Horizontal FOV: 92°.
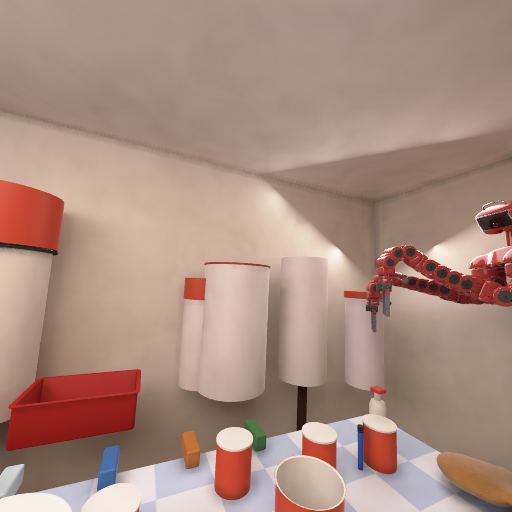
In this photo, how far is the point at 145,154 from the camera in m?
1.782

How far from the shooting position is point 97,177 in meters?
1.646

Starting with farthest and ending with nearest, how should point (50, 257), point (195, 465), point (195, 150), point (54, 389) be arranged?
point (195, 150) → point (50, 257) → point (54, 389) → point (195, 465)

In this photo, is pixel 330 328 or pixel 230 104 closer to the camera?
pixel 230 104

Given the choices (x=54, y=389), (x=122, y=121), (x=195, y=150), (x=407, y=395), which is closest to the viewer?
(x=54, y=389)

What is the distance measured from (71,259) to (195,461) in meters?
1.356

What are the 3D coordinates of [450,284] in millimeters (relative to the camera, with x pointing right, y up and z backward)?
(890, -130, -1128)

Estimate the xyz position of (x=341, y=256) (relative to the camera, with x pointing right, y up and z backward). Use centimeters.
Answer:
(85.3, -0.5, -245.9)

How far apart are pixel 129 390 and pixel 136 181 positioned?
133.2cm

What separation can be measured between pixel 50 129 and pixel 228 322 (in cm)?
165.4

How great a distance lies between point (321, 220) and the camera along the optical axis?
2.394 metres

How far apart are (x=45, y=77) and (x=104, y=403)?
1557mm

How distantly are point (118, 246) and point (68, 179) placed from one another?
20.19 inches

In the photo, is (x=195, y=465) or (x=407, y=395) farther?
(x=407, y=395)

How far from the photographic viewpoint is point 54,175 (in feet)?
5.084

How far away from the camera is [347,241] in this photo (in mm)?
2509

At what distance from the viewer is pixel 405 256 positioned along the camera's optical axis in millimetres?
1141

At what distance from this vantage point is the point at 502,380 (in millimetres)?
1639

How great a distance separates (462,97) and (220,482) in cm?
191.4

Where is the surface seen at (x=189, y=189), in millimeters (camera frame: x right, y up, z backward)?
(-510, 510, -1892)

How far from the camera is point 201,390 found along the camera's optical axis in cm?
147.1

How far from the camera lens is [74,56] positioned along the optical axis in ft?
3.541

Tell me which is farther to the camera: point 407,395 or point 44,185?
point 407,395
